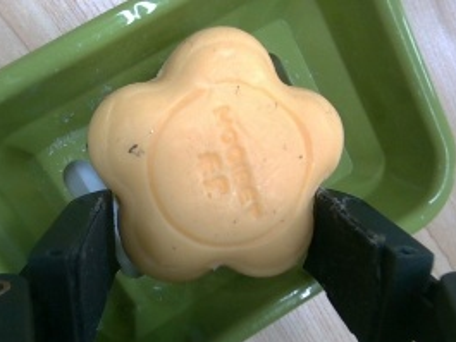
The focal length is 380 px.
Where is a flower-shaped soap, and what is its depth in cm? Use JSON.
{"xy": [215, 141], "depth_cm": 7.0}
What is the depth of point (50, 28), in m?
0.115
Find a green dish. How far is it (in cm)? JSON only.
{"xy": [6, 131], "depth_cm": 9.9}
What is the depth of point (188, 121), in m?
0.070
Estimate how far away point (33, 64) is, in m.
0.083
